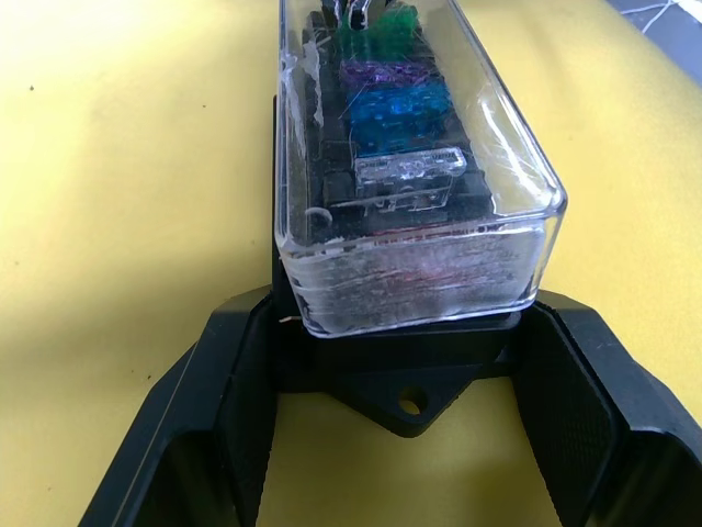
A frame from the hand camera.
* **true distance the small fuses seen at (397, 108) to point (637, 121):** 0.097 m
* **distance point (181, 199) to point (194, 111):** 0.043 m
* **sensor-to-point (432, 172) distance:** 0.075 m
